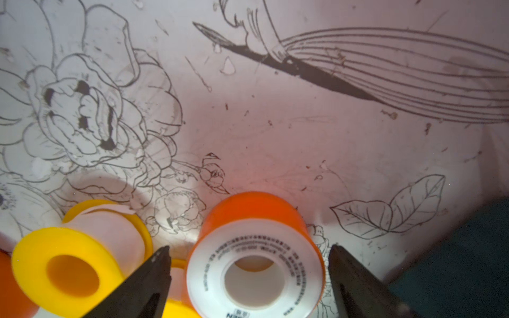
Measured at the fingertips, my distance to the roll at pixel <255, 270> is 3 centimetres.
